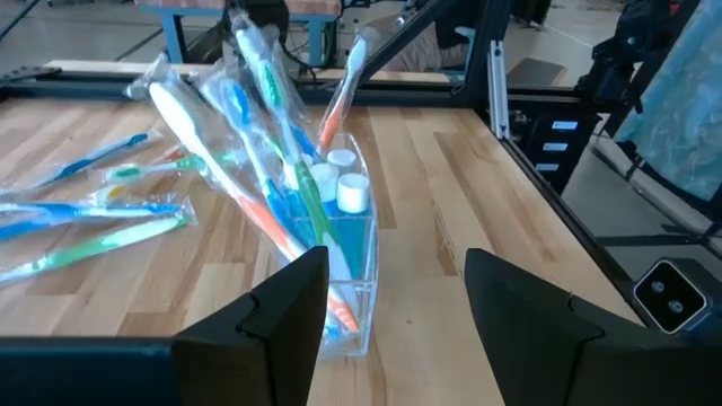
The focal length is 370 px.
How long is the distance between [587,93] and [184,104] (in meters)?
0.692

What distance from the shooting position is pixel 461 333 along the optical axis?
27.7cm

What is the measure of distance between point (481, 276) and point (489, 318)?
0.034ft

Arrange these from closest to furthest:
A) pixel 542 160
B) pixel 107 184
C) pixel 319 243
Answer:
1. pixel 319 243
2. pixel 107 184
3. pixel 542 160

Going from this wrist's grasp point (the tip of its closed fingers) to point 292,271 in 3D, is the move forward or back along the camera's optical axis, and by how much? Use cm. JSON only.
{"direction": "back", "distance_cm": 2.3}

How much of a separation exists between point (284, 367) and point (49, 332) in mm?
287

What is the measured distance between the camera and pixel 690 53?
188.2 cm

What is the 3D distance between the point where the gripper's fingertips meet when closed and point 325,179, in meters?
0.154

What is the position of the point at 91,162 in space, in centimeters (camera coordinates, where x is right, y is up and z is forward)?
(-31.7, 5.0, 42.2)

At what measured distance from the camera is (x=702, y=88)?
5.924 feet

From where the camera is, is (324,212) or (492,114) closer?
(324,212)

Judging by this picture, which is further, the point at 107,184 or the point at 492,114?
the point at 492,114

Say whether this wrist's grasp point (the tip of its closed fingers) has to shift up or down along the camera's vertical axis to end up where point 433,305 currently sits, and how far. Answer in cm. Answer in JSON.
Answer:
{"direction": "down", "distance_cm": 6.2}

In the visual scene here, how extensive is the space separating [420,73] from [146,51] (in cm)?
325.6

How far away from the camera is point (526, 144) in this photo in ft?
2.183

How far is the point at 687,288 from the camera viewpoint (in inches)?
10.13

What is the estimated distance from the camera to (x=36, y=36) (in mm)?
3179

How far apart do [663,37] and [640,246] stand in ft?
4.866

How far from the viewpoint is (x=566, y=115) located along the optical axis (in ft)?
2.088

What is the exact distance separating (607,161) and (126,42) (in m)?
3.979

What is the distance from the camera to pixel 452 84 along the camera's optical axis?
0.654 meters

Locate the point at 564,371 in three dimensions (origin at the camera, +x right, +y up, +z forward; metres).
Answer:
(0.034, -0.028, 0.062)

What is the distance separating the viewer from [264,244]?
340mm

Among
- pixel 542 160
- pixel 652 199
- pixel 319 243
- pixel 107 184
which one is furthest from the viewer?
pixel 652 199

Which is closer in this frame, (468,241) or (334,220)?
(334,220)

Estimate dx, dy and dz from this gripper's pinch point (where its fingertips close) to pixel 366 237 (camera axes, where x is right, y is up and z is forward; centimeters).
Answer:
(-0.8, -0.2, 13.1)

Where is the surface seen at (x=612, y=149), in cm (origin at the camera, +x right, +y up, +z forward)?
(164.8, 37.3, 239.8)
